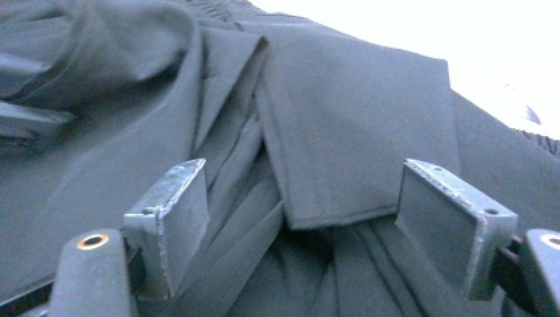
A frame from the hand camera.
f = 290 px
[request] is the point at (427, 213) nearer to camera compared to the point at (390, 27)
Answer yes or no.
[reply] yes
[request] Is it more than 0.1 m from the camera to the point at (440, 36)? Answer yes or no.
[reply] yes
[request] Give me the depth of the point at (498, 263). Answer in a sentence.
[reply] From where the picture was taken, the point at (498, 263) is about 0.067 m away.
[request] Which of the point at (394, 15) and the point at (536, 94) is the camera farther from? Answer in a sentence.
[reply] Seen from the camera, of the point at (394, 15) and the point at (536, 94) the further one is the point at (394, 15).
[request] Estimate depth: the point at (546, 78). Answer in a sentence.
[reply] In camera coordinates, the point at (546, 78) has a depth of 0.219 m.
